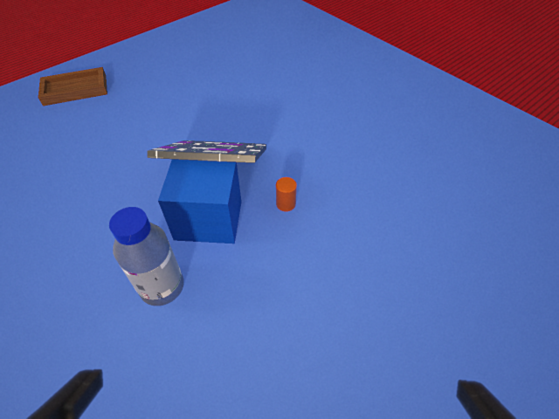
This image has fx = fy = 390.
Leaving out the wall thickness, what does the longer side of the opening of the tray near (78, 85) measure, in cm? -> 8.0
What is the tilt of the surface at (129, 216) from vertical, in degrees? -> 90
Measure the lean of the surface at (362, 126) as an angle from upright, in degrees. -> 90
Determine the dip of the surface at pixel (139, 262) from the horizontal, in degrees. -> 67
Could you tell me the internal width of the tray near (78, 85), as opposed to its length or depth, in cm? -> 4.0
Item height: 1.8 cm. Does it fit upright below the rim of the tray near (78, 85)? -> no
